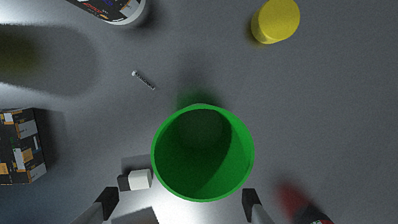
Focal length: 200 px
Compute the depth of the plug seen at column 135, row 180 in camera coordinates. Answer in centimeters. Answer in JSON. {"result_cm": 24.2}
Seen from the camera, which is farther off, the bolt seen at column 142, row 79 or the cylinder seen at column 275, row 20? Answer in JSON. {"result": "bolt"}
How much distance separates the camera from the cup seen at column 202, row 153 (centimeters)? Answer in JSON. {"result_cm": 23.9}
